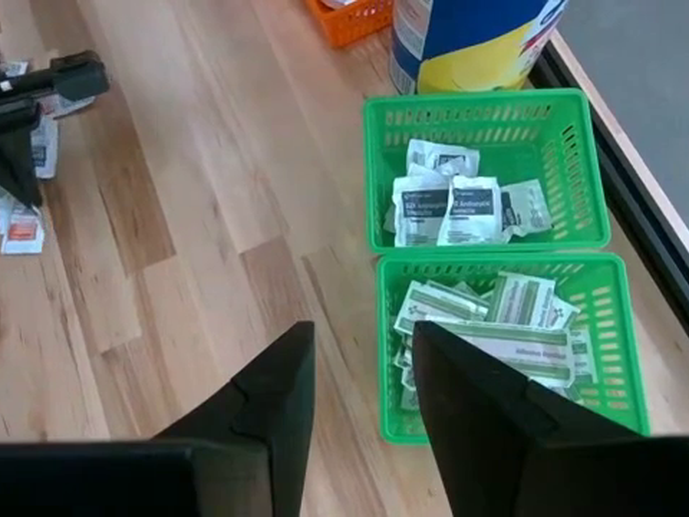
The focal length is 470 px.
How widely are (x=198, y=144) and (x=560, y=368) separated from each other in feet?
1.024

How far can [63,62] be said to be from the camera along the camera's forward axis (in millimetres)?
317

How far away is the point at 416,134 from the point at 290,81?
122 mm

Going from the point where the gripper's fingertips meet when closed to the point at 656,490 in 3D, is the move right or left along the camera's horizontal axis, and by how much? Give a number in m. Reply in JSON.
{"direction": "right", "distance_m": 0.020}

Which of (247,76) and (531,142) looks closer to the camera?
(531,142)

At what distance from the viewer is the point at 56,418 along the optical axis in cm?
32.8

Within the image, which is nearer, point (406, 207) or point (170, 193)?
point (406, 207)

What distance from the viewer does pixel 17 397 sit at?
0.332m

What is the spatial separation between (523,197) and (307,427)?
31.0 centimetres

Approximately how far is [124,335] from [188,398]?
0.070 m

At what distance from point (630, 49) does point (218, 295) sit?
151.4cm

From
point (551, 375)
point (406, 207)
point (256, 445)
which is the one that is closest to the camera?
point (256, 445)

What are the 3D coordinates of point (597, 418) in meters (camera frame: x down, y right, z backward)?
(0.021, 0.034, -0.063)

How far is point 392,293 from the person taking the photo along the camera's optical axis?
0.316 metres

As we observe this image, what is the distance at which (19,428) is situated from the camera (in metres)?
0.326

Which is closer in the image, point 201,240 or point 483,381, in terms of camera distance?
point 483,381

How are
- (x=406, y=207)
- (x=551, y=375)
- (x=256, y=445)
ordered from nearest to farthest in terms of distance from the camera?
(x=256, y=445), (x=551, y=375), (x=406, y=207)

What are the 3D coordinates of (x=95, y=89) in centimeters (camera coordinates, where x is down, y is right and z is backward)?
(-12.1, -17.9, -32.3)

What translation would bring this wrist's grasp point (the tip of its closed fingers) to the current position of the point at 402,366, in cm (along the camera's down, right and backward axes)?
(5.4, 3.2, -20.1)

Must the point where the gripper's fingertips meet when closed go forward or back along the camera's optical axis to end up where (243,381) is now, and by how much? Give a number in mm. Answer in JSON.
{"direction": "back", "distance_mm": 36}

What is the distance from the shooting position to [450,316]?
0.991 feet

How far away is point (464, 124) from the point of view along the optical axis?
34.6cm

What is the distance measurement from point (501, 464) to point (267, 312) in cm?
29.2

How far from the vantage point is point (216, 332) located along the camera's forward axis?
34.2 centimetres

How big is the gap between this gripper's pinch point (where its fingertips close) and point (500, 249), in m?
0.206

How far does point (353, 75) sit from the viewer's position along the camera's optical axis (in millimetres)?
392

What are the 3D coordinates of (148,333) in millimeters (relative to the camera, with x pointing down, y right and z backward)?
(57, -147, -342)
